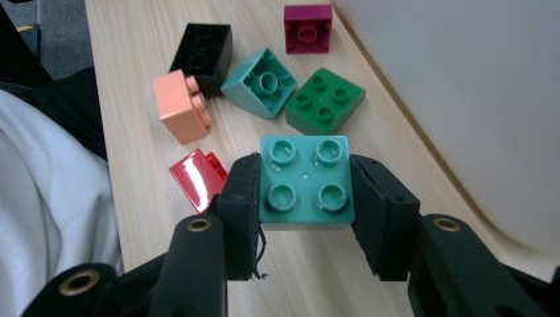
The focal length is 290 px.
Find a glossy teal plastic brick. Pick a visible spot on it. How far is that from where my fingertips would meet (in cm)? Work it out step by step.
Where the fingertips would meet: at (302, 180), depth ≈ 11.2 cm
Glossy teal plastic brick: at (304, 180), depth ≈ 10.4 cm
Ahead = object depth - fingertip depth = 10.4 - 11.2 = -0.8 cm
Right of the fingertips ≈ 0.0 cm
Down from the fingertips ≈ -0.1 cm
Total distance = √(ahead² + right² + down²) = √((-0.8)² + 0.0² + (-0.1)²) = 0.8 cm
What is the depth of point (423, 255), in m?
0.07
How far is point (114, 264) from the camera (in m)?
0.21
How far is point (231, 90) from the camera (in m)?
0.18
